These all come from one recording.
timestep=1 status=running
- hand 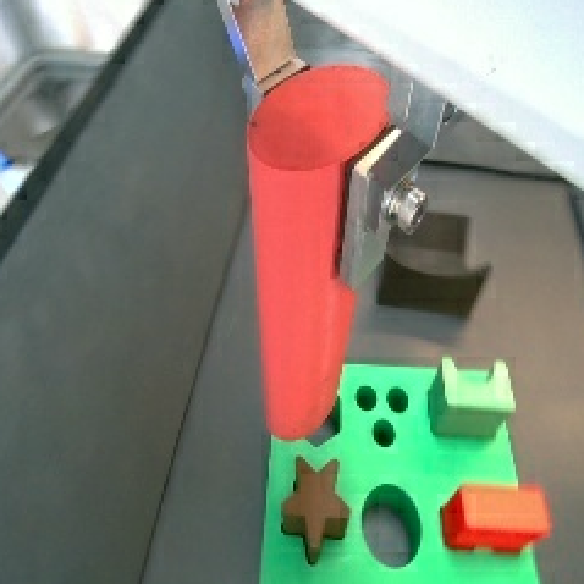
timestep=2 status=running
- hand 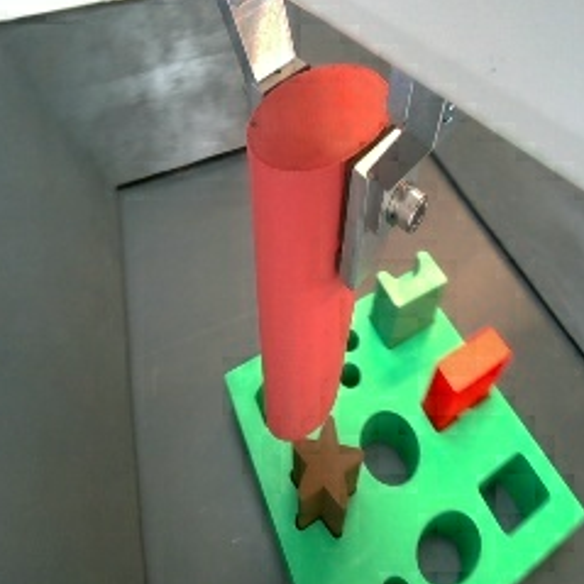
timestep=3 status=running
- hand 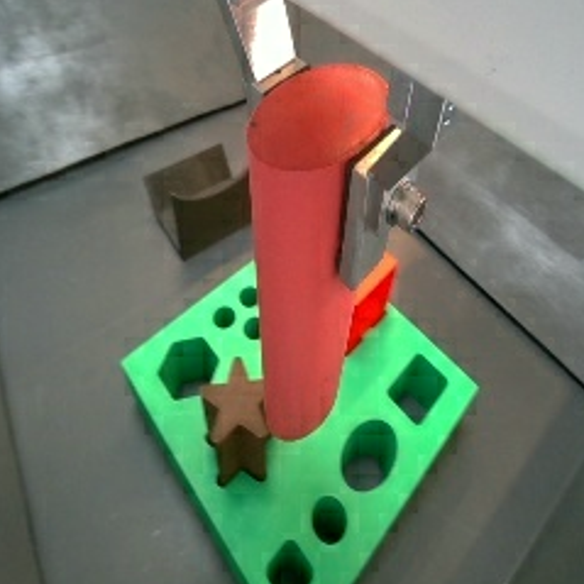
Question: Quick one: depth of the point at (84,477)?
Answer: 13.2 inches

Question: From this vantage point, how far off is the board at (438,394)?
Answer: 14.3 inches

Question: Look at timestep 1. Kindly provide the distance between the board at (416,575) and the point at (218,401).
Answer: 9.7 inches

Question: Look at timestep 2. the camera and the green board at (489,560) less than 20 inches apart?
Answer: Yes

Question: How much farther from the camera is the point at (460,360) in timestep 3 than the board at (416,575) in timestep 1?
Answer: 4.2 inches

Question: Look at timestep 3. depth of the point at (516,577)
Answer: 12.0 inches

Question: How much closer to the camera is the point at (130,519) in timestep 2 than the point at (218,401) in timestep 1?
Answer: 4.0 inches

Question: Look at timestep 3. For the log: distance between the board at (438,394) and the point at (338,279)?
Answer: 9.9 inches

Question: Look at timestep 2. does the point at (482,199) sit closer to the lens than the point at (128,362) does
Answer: No

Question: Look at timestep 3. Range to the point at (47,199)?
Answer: 21.2 inches

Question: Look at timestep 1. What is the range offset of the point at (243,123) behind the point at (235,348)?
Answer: 6.0 inches

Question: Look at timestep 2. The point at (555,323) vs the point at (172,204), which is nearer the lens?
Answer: The point at (555,323)

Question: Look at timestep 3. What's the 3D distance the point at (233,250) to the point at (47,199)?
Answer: 11.0 inches

